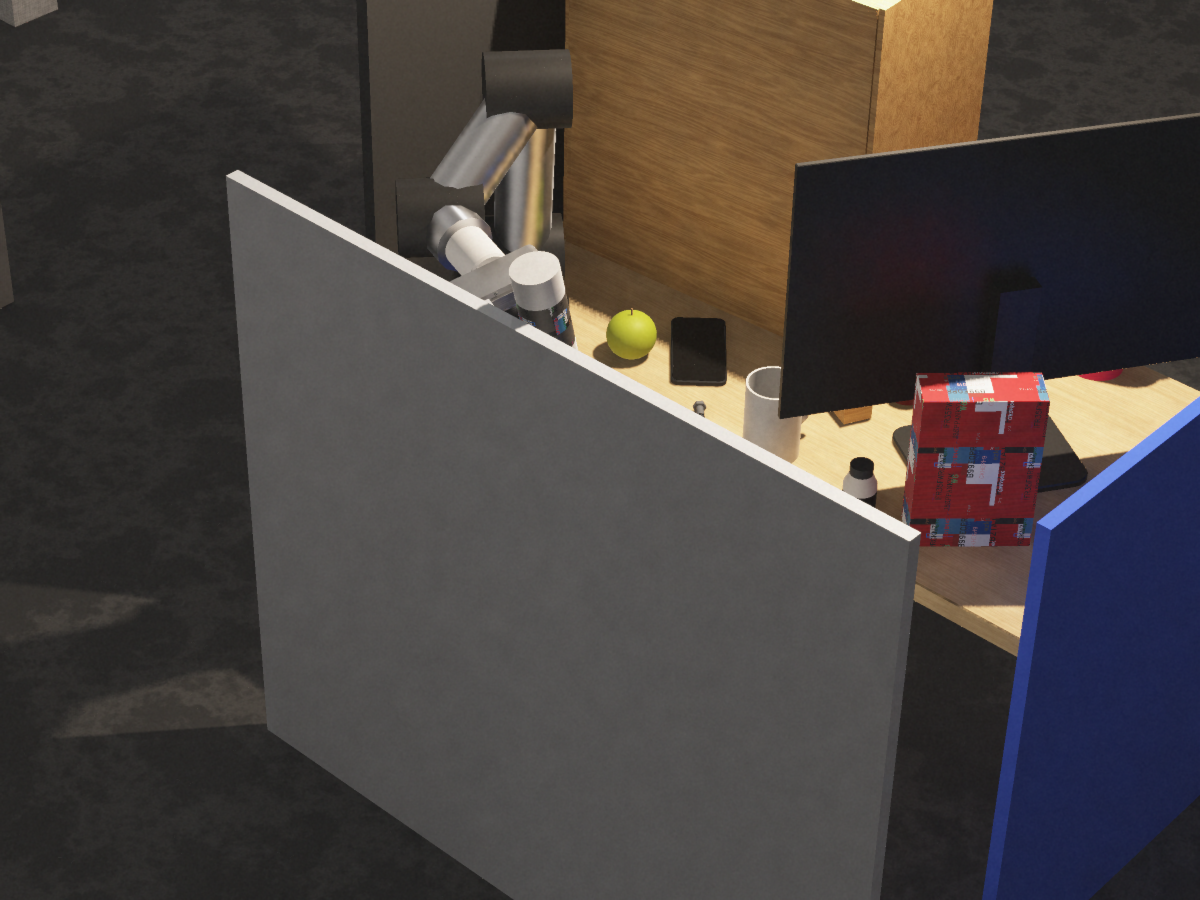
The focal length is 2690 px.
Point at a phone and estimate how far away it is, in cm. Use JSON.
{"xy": [698, 351], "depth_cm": 366.1}
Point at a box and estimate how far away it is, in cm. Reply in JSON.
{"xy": [975, 458], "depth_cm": 325.8}
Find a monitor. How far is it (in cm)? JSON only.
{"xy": [993, 266], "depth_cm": 329.9}
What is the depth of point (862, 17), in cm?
335.7
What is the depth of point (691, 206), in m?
3.70
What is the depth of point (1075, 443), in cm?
351.9
